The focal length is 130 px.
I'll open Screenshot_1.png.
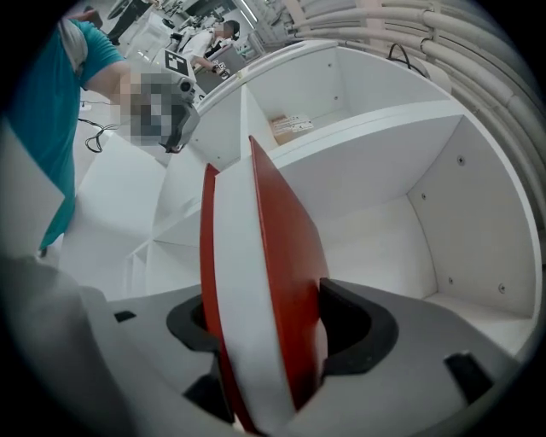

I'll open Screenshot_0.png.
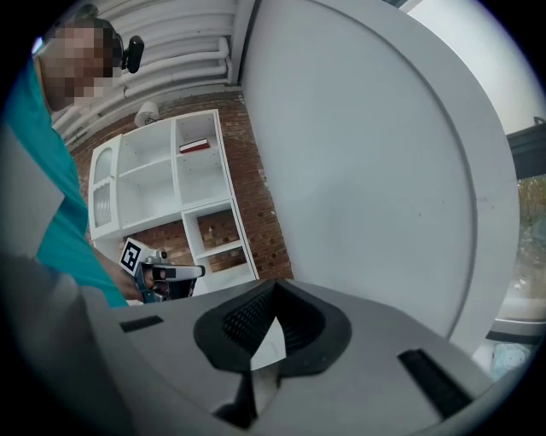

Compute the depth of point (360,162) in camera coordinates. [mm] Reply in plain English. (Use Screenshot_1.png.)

The camera is 131mm from point (360,162).

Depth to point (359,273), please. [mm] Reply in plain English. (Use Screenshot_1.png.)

250mm, roughly.

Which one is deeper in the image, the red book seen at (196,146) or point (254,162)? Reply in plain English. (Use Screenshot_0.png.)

Point (254,162) is further away.

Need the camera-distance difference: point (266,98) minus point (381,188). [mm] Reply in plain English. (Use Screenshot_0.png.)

That's about 397mm.

